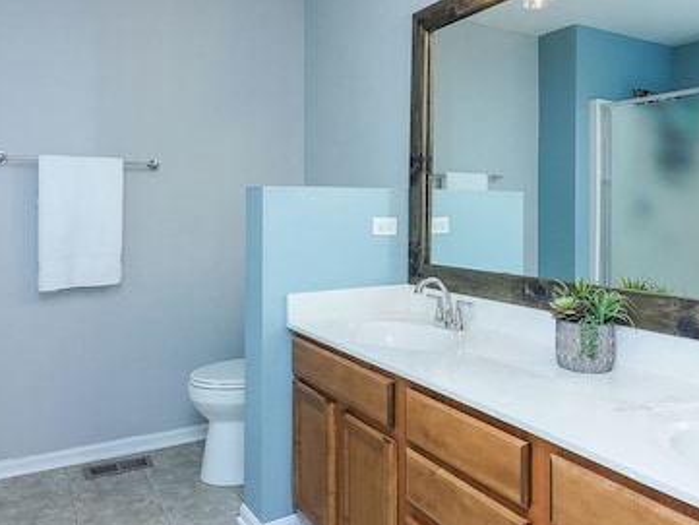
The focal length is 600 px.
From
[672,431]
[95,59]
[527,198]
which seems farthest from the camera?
[95,59]

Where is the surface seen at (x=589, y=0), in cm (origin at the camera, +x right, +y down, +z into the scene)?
(68, -74, 168)

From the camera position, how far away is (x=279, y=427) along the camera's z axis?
7.38 feet

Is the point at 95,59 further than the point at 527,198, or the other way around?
the point at 95,59

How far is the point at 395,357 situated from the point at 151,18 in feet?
7.10

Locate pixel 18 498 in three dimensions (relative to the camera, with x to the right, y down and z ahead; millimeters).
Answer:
(-1359, 964, 2545)

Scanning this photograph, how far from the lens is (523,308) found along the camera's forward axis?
6.36 ft

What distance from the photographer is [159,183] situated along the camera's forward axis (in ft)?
9.74

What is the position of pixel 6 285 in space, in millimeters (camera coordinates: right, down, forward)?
(-1518, 99, 2689)

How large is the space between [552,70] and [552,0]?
21cm

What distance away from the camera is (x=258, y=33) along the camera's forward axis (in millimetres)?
3152

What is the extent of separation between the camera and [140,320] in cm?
298

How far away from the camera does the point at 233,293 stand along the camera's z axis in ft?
10.6

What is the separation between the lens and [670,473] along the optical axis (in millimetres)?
969

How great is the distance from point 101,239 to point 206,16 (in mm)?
1242

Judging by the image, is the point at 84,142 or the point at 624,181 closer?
the point at 624,181

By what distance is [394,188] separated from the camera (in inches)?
97.2

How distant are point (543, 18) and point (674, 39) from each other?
0.44 meters

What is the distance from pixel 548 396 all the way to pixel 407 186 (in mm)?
1262

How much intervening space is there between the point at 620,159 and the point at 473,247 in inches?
25.1

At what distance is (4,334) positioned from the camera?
270 centimetres

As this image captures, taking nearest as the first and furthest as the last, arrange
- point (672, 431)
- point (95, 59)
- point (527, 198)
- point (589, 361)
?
point (672, 431) → point (589, 361) → point (527, 198) → point (95, 59)

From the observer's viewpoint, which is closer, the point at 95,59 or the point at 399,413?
the point at 399,413
